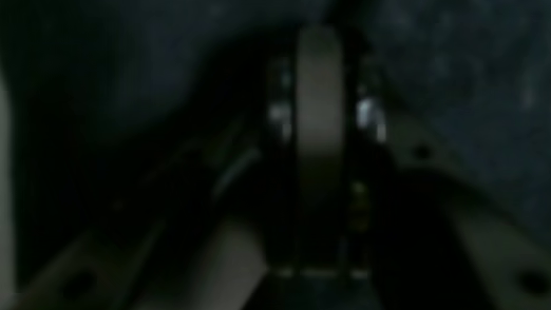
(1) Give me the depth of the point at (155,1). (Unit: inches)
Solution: 4.2
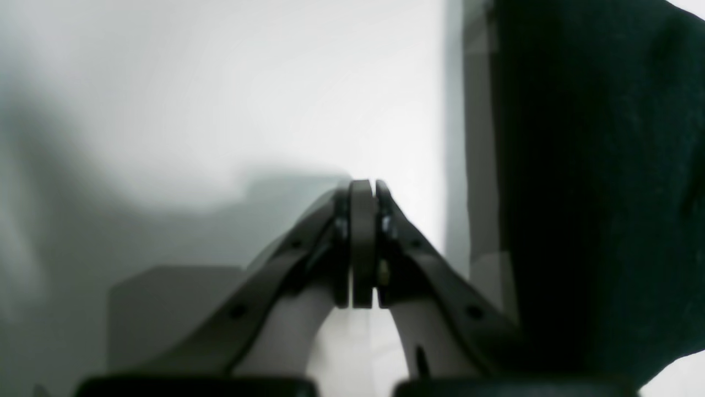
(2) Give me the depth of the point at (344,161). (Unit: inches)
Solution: 4.9
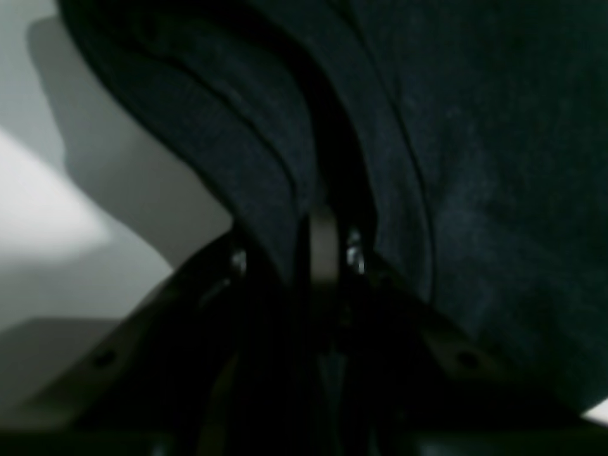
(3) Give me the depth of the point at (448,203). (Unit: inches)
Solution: 5.1
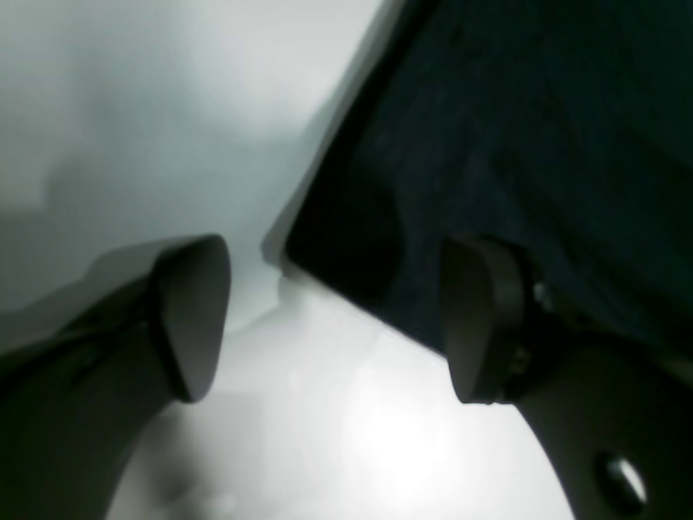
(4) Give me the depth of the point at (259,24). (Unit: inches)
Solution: 4.9
